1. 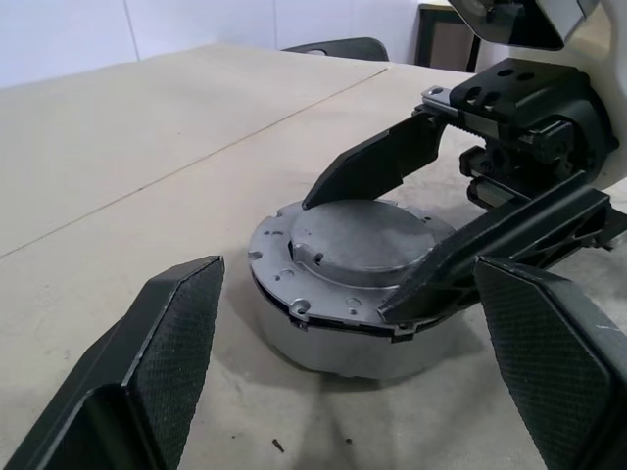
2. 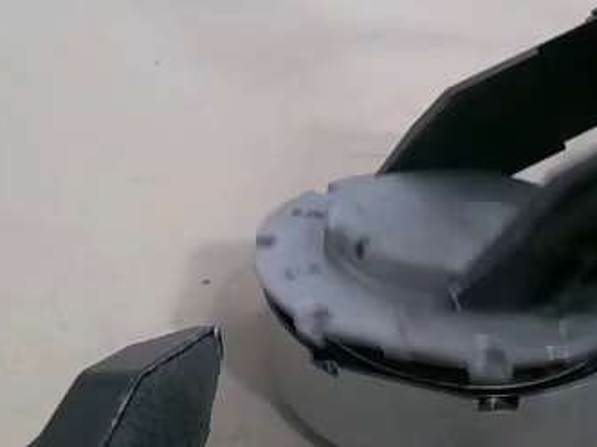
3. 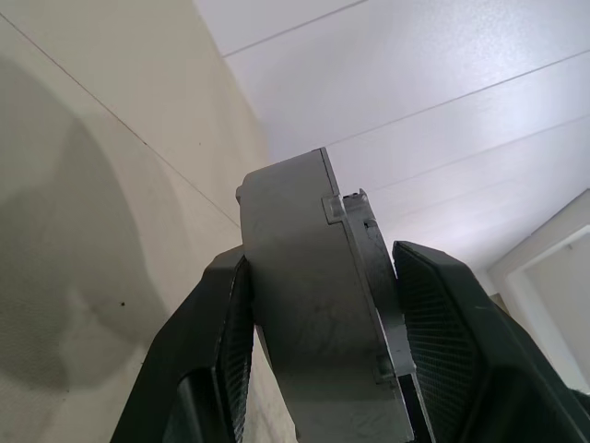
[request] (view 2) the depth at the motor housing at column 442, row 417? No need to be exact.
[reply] 130 mm.
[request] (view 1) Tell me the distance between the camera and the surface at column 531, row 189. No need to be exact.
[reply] 133 mm.
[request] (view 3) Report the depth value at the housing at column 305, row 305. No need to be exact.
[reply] 84 mm.
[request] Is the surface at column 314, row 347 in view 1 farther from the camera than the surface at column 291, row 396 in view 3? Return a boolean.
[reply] True
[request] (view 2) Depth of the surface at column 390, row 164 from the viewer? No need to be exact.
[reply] 180 mm.
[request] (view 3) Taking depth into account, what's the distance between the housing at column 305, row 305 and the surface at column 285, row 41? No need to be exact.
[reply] 525 mm.
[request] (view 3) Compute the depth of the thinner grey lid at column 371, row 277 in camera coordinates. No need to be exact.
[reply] 91 mm.
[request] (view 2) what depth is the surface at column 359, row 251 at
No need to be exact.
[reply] 149 mm.
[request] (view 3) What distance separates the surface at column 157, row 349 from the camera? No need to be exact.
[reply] 67 mm.
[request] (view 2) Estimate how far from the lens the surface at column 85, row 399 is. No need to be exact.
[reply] 75 mm.
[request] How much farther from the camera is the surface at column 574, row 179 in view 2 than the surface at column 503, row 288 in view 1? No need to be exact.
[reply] 29 mm.
